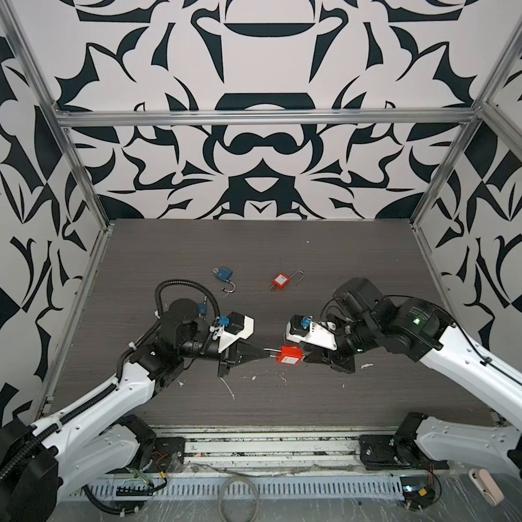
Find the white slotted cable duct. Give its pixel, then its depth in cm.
(129, 486), 74.0 cm
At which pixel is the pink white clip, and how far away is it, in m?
(481, 479), 0.695 m
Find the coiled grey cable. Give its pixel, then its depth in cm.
(255, 488), 71.2 cm
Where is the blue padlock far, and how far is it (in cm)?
(224, 273), 107.8 cm
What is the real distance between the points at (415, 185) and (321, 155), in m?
0.37
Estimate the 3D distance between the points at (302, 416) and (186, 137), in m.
0.86
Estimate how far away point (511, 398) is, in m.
0.42
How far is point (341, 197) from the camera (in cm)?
122.8
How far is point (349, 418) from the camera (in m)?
0.81
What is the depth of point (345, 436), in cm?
78.8
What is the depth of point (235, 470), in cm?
74.2
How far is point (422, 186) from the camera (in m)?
1.18
